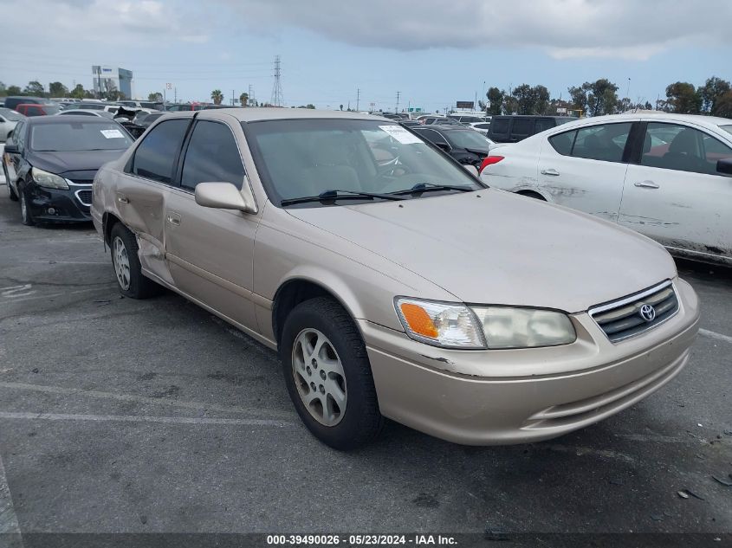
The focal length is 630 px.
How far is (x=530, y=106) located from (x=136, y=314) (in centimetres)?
5939

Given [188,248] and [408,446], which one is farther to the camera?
[188,248]

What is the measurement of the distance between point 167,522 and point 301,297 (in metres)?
1.20

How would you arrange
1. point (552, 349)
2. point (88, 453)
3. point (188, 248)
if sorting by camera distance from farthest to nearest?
point (188, 248), point (88, 453), point (552, 349)

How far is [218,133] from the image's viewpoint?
400 cm

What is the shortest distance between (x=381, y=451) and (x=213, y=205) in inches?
60.6

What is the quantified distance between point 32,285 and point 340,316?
4.27 metres

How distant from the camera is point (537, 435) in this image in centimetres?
246

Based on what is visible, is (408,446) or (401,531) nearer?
(401,531)

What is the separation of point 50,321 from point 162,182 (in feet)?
4.90

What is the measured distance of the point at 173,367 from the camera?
4039mm

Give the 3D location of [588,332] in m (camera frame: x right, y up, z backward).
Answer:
(0.88, -0.23, -2.49)

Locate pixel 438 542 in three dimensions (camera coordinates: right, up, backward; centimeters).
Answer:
(28, -104, -243)

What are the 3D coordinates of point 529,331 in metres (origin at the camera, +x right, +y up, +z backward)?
(0.64, -0.22, -2.45)

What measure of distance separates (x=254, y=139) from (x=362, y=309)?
1528 millimetres

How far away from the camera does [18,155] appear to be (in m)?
9.32

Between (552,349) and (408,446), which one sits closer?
(552,349)

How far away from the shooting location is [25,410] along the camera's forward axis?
3449 millimetres

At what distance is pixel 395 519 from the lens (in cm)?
255

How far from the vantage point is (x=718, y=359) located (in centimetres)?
419

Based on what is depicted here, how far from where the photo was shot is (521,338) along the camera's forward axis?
2.44 meters

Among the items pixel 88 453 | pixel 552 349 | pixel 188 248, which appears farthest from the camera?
pixel 188 248

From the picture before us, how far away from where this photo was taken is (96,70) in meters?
71.4
